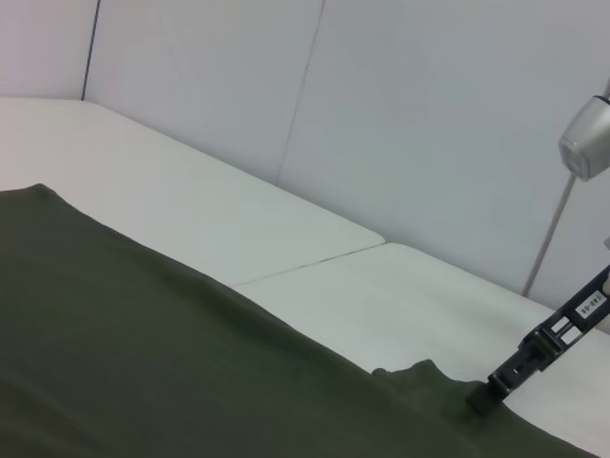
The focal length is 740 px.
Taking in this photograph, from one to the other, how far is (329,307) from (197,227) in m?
0.190

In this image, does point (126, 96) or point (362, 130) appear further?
point (126, 96)

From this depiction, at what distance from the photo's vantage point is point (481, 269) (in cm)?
90.1

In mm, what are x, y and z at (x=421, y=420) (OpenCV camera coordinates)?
(80, 133, 510)

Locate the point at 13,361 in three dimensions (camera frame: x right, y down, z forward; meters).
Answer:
(-0.181, 0.083, 0.463)

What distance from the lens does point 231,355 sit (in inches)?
21.42

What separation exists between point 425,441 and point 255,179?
0.602m

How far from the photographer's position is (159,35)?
1094mm

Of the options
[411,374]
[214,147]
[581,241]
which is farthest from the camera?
[214,147]

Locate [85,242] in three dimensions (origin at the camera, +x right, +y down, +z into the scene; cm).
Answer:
(-19.5, 1.2, 66.4)

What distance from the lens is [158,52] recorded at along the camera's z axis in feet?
3.612

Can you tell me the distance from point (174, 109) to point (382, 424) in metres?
0.725

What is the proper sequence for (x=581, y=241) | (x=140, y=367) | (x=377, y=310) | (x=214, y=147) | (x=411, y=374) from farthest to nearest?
(x=214, y=147) > (x=581, y=241) > (x=377, y=310) > (x=411, y=374) > (x=140, y=367)

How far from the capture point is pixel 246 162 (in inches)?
41.74

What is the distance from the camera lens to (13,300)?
53.5 centimetres

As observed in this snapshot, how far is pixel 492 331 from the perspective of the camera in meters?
0.742

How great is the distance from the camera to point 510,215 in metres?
0.874

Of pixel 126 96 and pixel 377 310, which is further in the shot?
pixel 126 96

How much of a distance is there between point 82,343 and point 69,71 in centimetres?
73.7

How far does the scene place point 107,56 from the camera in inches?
45.18

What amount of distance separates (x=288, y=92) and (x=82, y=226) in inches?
15.99

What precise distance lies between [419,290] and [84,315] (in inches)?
15.05

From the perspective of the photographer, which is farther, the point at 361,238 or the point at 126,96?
the point at 126,96
